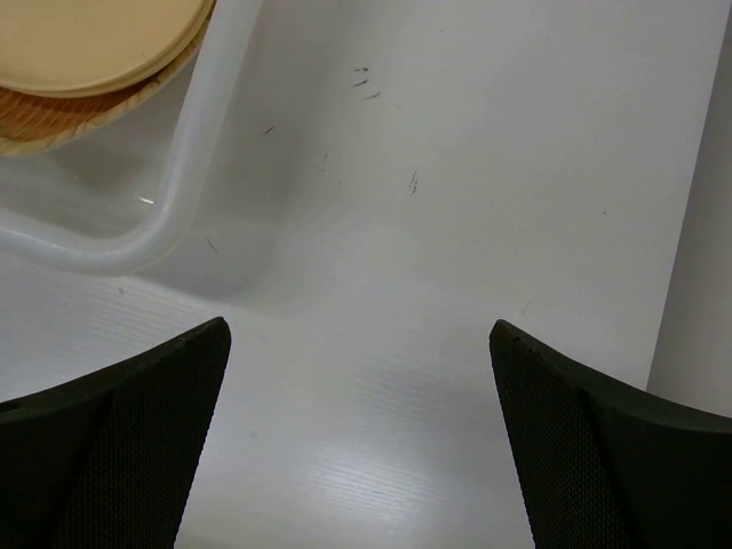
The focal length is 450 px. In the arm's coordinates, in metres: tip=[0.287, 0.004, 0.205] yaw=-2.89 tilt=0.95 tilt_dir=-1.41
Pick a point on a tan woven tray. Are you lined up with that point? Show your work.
Tan woven tray: at (37, 125)
Spot straight below the gripper: (340, 314)
Offset right in the image ~ -0.185 m
Offset up in the image ~ 0.116 m
Image right, in the arm's axes = (cos(yaw), sin(yaw)) = (cos(-2.89), sin(-2.89)) = (-0.969, -0.249)
Image up, in the arm's axes = (-sin(yaw), cos(yaw)) = (0.249, -0.969)
Move = offset right * image right + offset up * image up = -0.185 * (-0.969, -0.249) + 0.116 * (0.249, -0.969) = (0.208, -0.066) m
New position = tip + move = (0.287, 0.004) + (0.208, -0.066) = (0.495, -0.062) m
Distance to move = sqrt(0.208**2 + (-0.066)**2) = 0.218 m
Lined up (within 0.02 m)? 0.218 >= 0.02, so no
